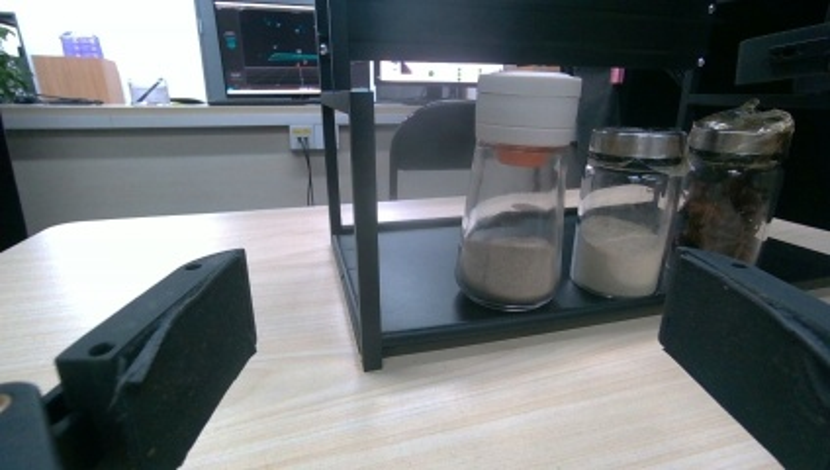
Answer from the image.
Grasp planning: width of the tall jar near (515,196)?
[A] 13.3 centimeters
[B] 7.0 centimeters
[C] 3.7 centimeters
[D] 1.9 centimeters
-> [B]
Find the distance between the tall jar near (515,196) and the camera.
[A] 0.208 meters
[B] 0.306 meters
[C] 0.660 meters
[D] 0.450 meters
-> [B]
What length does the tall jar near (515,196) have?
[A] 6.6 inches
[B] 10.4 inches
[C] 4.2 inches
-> [A]
